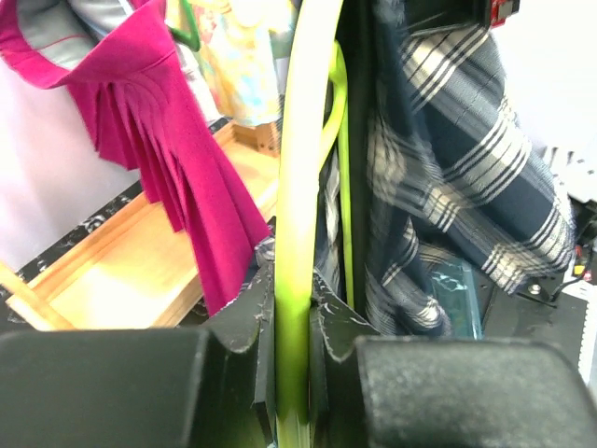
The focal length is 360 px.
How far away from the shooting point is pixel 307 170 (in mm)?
96

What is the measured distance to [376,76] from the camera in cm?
16.1

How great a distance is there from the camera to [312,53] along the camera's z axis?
0.307 ft

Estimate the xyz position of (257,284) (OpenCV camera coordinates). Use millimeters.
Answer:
(-13, 18, 117)

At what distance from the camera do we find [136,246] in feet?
2.22

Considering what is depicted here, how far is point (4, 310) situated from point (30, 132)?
1.005 ft

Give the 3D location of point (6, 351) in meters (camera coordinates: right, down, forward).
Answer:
(-0.026, 0.011, 0.032)

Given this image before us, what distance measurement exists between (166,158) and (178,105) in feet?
0.30

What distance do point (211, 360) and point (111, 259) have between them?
0.71 m

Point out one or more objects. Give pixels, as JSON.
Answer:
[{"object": "lime-green hanger", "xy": [309, 140]}]

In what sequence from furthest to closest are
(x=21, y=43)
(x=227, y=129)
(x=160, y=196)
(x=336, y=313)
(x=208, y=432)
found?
(x=227, y=129) > (x=160, y=196) > (x=21, y=43) > (x=336, y=313) > (x=208, y=432)

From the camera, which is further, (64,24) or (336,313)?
(64,24)

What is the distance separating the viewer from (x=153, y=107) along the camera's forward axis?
0.37 meters

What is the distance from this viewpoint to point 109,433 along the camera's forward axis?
2.8 centimetres

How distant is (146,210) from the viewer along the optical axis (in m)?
0.73

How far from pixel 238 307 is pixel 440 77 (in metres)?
0.19

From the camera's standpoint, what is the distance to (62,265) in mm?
614

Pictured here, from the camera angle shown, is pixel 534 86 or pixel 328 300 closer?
pixel 328 300
